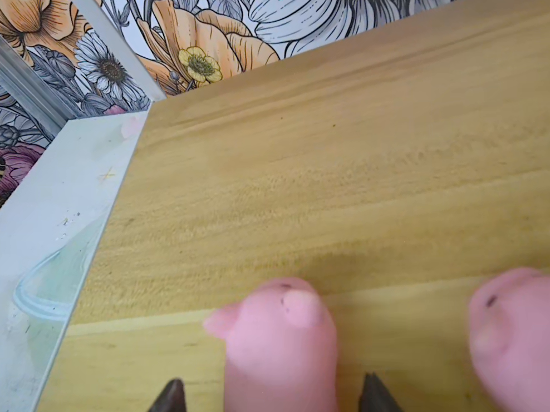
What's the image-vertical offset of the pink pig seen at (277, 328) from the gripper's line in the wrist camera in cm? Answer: up 2.1 centimeters
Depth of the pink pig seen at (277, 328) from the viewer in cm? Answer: 8.6 centimeters
